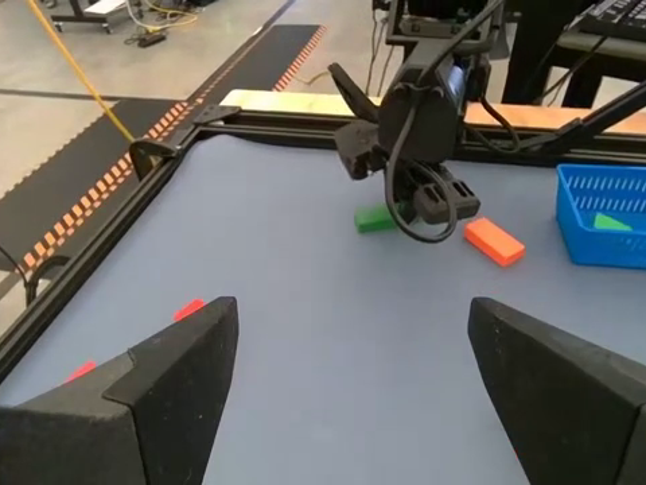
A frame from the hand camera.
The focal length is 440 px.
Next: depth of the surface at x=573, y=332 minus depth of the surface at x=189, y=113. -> -232.2 cm
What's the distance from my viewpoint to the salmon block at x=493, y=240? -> 46.8 cm
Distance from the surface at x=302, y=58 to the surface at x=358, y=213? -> 305.9 cm
